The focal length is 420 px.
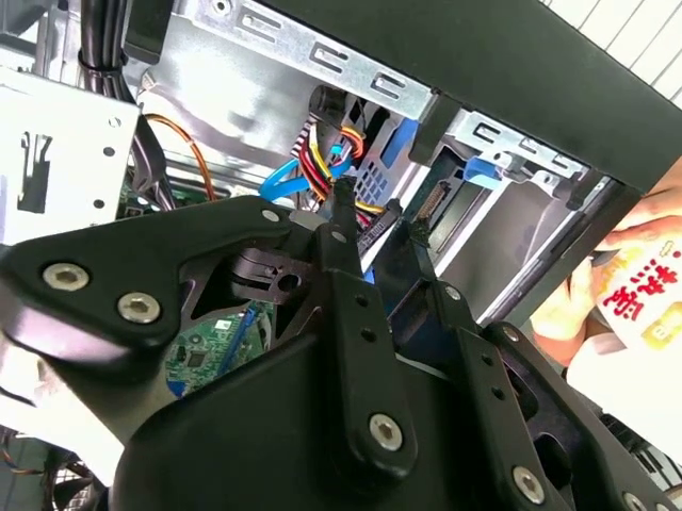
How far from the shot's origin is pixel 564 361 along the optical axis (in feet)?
2.405

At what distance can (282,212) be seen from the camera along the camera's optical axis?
11.4cm

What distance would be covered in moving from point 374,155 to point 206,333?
261mm

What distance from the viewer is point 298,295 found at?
0.367 ft

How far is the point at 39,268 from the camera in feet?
0.210

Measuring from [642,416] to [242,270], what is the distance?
84.3 cm

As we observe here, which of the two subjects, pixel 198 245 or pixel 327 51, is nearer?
pixel 198 245

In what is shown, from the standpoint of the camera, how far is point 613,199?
19.9 cm

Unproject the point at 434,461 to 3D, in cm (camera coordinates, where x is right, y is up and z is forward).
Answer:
(1.6, -3.5, 7.1)

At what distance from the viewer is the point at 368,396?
0.068 meters

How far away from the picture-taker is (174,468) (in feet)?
0.172

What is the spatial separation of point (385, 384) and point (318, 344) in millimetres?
17

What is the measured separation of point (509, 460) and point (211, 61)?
27.8cm

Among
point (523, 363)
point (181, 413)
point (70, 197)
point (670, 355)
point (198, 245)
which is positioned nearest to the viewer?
point (181, 413)

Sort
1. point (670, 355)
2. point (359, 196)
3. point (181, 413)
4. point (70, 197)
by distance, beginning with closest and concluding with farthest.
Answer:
point (181, 413) → point (70, 197) → point (359, 196) → point (670, 355)

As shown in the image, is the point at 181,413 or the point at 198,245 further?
the point at 198,245

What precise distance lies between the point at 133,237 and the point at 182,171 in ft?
0.803

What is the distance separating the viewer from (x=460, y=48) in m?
0.133

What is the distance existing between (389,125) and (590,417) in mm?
168

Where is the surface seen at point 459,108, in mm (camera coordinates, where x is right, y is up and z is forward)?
(42, 51, 147)

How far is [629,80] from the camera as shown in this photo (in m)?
0.159

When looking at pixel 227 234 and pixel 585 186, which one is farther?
pixel 585 186

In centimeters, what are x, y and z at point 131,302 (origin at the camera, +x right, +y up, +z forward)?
(-3.3, -0.8, 6.7)
